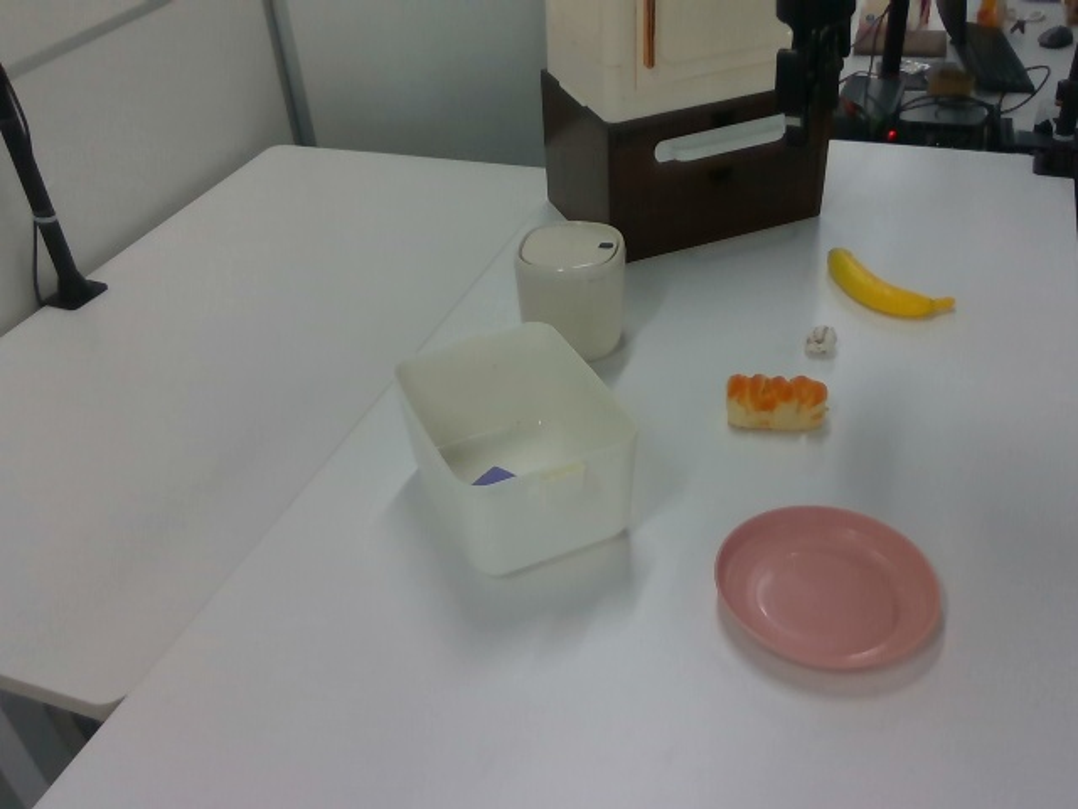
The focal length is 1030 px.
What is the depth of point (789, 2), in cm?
95.9
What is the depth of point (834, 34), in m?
1.001
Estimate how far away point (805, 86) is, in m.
0.993
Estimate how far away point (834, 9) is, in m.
0.951
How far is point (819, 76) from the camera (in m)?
0.992
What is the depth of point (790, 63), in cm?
95.9
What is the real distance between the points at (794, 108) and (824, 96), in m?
0.125
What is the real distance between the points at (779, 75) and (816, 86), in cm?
4.7
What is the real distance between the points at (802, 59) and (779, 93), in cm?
3.8
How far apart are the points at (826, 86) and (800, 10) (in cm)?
13.6
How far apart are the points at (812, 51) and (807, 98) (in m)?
0.043
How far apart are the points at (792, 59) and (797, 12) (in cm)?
4.5
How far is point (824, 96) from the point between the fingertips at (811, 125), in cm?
4.6
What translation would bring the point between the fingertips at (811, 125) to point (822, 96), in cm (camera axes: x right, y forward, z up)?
1.8, 2.2, 3.6
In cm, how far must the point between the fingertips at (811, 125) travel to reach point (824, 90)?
4.8
